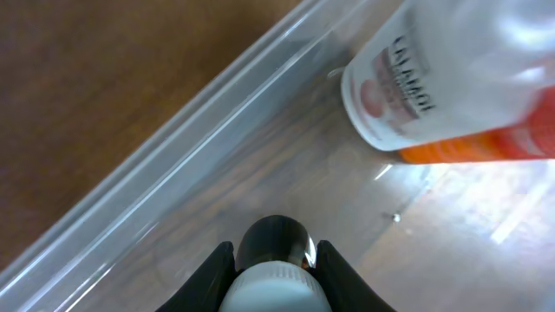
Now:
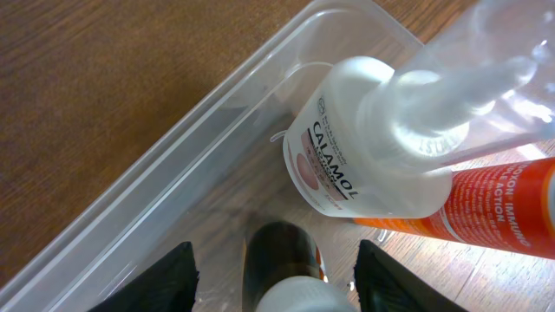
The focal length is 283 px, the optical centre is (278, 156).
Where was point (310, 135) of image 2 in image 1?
[385, 55]
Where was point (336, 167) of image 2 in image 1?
[414, 82]
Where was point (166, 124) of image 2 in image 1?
[229, 54]
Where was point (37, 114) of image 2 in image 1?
[113, 39]
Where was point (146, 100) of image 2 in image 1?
[211, 29]
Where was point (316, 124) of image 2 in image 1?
[399, 39]
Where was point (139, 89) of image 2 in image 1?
[205, 19]
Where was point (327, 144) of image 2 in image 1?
[409, 58]
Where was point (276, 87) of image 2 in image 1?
[337, 24]
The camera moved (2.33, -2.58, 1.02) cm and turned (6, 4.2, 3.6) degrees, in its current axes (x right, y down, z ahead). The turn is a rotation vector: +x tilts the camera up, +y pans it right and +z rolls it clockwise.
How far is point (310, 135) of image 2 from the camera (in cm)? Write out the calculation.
Match in image 1: (385, 55)
Lens distortion: small
Corrected for the turn = (385, 55) rotated by (-6, -4.2, -3.6) degrees = (354, 84)
Disparity in y = 84 - 135 = -51 px
Pixels from centre = 84 - 156 = -72 px
Depth = (focal length * move down - pixels from centre * move ahead) / disparity = (283 * (-2.58) - (-72) * 1.02) / (-51) = (-730.14 - (-73.44)) / (-51) = -656.7 / (-51) = 12.9 cm
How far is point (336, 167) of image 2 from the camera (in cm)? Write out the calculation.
Match in image 1: (414, 82)
Lens distortion: small
Corrected for the turn = (414, 82) rotated by (-6, -4.2, -3.6) degrees = (383, 107)
Disparity in y = 107 - 167 = -60 px
Pixels from centre = 107 - 156 = -49 px
Depth = (focal length * move down - pixels from centre * move ahead) / disparity = (283 * (-2.58) - (-49) * 1.02) / (-60) = (-730.14 - (-49.98)) / (-60) = -680.16 / (-60) = 11.3 cm
